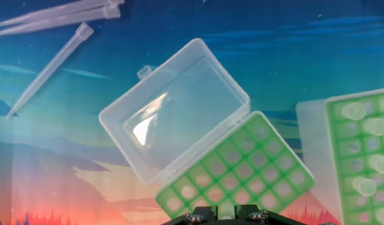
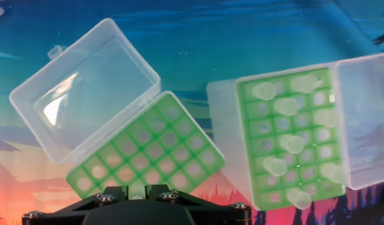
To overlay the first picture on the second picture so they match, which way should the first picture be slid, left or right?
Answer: left
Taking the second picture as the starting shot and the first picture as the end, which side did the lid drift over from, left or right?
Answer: left
